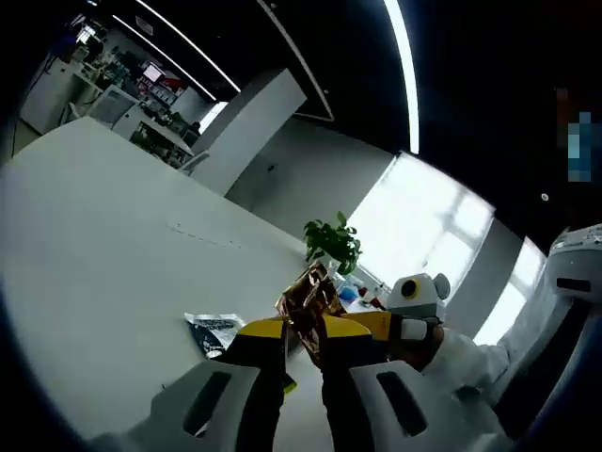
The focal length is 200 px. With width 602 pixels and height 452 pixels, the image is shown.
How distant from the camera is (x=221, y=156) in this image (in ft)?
8.57

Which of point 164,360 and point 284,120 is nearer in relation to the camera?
point 164,360

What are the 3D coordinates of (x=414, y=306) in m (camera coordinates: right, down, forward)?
(0.136, 0.099, 0.207)

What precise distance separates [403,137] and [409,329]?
3.22 m

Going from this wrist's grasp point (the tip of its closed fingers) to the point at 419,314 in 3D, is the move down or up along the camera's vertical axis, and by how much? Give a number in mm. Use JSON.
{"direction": "down", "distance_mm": 55}

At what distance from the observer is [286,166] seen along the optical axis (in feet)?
11.02

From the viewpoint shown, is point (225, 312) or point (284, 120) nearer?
point (225, 312)

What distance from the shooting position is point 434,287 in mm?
207

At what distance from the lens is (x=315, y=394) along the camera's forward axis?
23.7 centimetres

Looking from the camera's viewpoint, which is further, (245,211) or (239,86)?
(239,86)

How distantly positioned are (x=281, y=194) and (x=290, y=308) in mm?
3160

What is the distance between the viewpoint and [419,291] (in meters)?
0.21

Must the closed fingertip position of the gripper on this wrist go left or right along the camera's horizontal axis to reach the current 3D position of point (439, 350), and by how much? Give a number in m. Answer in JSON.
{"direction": "right", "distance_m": 0.173}

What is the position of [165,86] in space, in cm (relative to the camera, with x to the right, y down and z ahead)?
(-381.8, -383.4, 339.1)

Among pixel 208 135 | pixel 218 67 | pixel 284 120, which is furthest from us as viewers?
pixel 218 67

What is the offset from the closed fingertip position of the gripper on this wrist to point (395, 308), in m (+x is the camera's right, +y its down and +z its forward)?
(0.122, 0.057, 0.105)

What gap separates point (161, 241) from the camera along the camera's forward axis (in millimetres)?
315

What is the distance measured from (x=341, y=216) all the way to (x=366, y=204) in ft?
5.35

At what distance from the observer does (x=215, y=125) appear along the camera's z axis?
8.408 ft

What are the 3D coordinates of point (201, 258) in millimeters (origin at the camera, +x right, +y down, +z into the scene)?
(-223, 68, 389)

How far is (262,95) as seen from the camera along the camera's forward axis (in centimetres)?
245.8

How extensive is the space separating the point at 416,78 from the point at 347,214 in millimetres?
1945

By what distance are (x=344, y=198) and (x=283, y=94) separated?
1.91 m

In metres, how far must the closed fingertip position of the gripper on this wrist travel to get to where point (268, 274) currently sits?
0.49

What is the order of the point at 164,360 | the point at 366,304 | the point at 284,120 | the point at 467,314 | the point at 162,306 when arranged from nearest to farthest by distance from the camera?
1. the point at 164,360
2. the point at 162,306
3. the point at 366,304
4. the point at 467,314
5. the point at 284,120

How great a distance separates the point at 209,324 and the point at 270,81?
3.18 metres

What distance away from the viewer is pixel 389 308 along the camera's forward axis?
0.24 m
